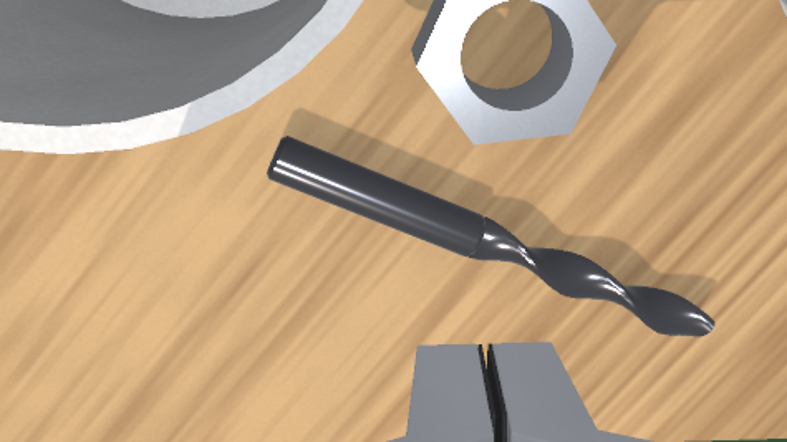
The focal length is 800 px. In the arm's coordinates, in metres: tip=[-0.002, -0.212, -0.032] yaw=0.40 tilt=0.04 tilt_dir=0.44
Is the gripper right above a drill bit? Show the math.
Drill bit: at (473, 235)
Going straight down, the gripper lands at: (452, 250)
Error right in the picture ≈ 0.004 m
Error up in the picture ≈ 0.004 m
Picture right, in the arm's axes = (cos(yaw), sin(yaw)) = (cos(0.40), sin(0.40)) = (0.921, 0.389)
Picture up, in the arm's axes = (-sin(yaw), cos(yaw)) = (-0.389, 0.921)
Move = error right × picture right + error up × picture up = 0.004 × (0.921, 0.389) + 0.004 × (-0.389, 0.921) = (0.002, 0.005) m
Goal = tip + move = (-0.002, -0.212) + (0.002, 0.005) = (0.000, -0.207) m
Length of the move = √(0.002² + 0.005²) = 0.005 m
Lined up (within 0.02 m)? 0.005 < 0.02, so yes
